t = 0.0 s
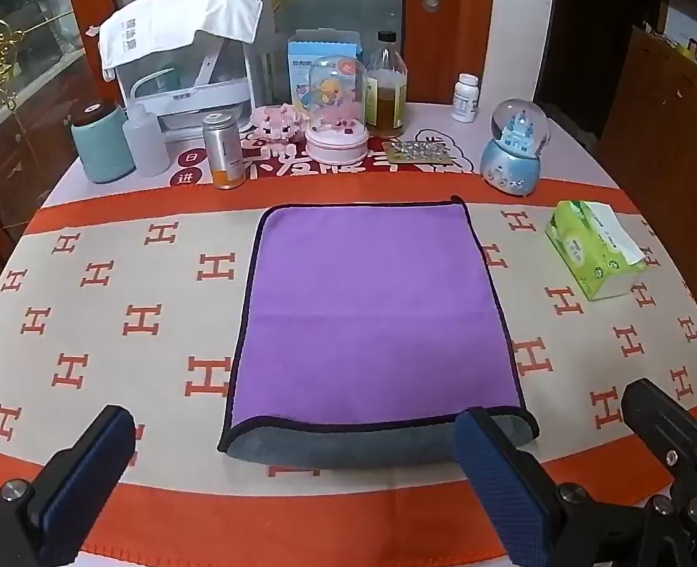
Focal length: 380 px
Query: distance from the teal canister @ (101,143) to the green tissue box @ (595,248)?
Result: 30.2 inches.
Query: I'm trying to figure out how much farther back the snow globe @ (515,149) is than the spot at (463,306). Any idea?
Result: 4.3 inches.
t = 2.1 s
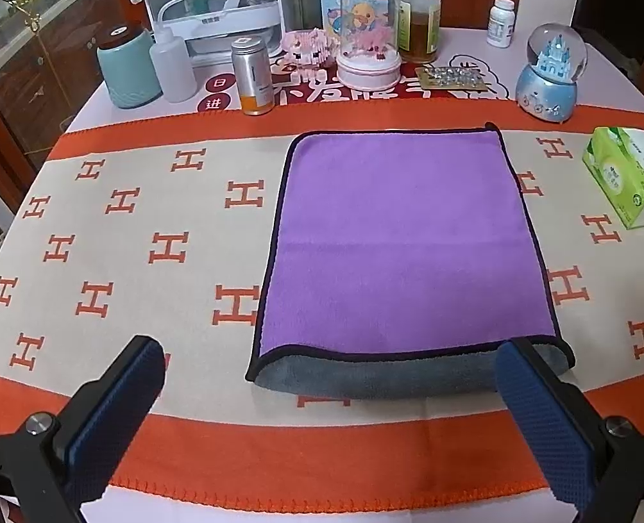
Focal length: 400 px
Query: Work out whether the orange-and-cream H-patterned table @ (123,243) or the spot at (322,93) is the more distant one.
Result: The spot at (322,93).
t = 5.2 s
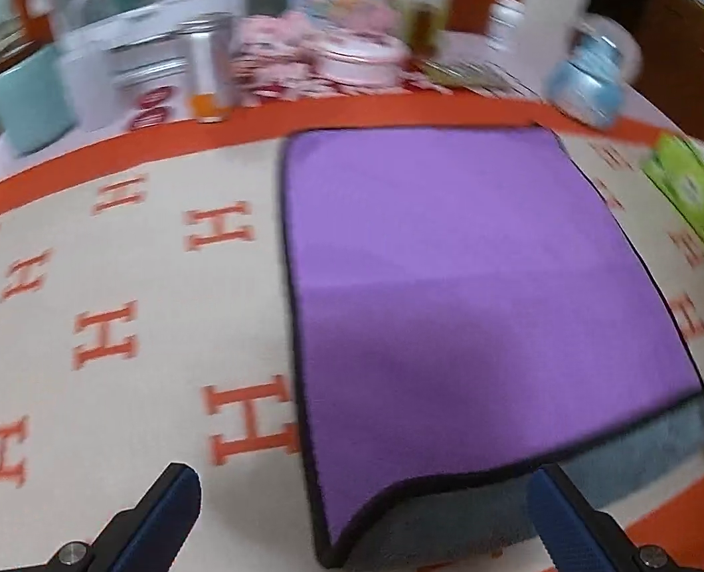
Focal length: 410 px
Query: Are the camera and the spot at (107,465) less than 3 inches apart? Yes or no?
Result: No.
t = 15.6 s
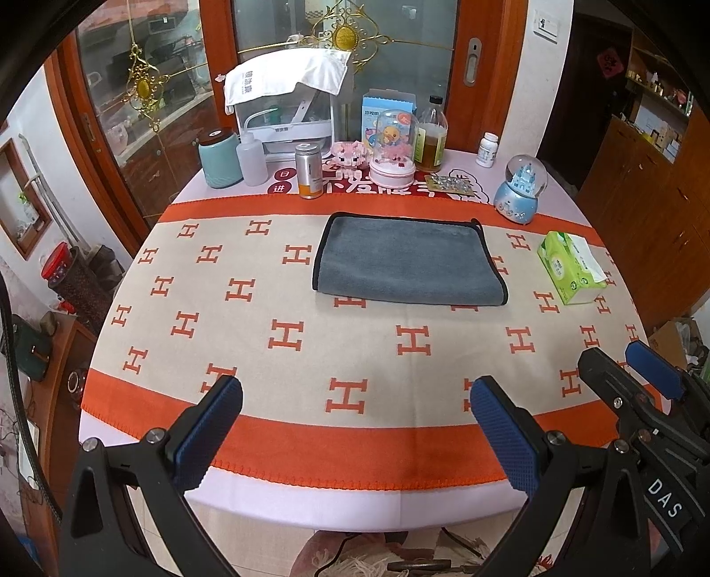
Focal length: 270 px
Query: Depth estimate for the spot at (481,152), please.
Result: 25.0 inches.
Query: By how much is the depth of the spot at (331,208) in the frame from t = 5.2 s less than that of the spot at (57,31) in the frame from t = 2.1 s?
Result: 18.3 inches.
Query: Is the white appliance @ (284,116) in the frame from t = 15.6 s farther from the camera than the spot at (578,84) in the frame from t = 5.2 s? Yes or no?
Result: Yes.
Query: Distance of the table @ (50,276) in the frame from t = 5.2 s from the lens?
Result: 10.1 inches.
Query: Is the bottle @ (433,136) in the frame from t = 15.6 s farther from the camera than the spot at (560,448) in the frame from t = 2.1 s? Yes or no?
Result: Yes.
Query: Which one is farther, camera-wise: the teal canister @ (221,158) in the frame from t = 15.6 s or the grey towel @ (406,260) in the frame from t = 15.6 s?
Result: The teal canister.
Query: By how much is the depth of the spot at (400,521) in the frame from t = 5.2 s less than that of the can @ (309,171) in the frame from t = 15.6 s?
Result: 13.4 inches.
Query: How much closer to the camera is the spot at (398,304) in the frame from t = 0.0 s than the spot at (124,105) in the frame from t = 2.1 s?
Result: 7.1 inches.
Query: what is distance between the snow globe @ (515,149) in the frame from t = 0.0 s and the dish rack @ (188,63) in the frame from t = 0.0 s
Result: 22.2 inches.
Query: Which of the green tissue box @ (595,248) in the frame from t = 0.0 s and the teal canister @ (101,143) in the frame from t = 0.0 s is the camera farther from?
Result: The teal canister.
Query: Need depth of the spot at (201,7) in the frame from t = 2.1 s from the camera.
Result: 22.3 inches.
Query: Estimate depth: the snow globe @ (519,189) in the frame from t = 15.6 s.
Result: 18.5 inches.
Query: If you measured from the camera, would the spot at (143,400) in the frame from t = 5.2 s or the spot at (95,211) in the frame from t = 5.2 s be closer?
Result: The spot at (143,400) in the frame from t = 5.2 s.
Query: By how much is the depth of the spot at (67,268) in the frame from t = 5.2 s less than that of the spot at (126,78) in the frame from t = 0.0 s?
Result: 10.5 inches.
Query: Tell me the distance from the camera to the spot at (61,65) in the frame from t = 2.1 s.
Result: 34.1 inches.
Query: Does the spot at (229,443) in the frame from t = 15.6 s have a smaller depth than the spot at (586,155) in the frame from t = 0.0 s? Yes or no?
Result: Yes.
